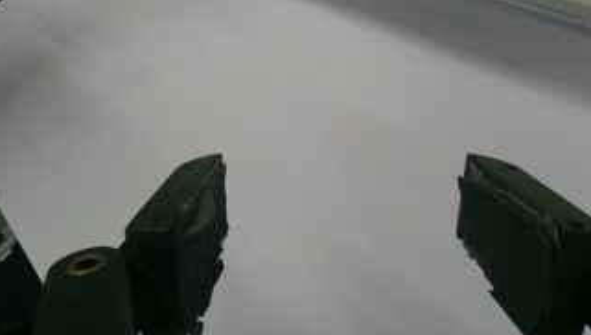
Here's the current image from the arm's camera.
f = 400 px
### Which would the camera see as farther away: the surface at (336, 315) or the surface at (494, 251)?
surface at (336, 315)

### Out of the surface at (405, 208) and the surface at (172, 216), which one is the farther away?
surface at (405, 208)

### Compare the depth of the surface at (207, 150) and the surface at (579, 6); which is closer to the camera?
surface at (579, 6)

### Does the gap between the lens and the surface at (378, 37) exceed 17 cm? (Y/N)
Y

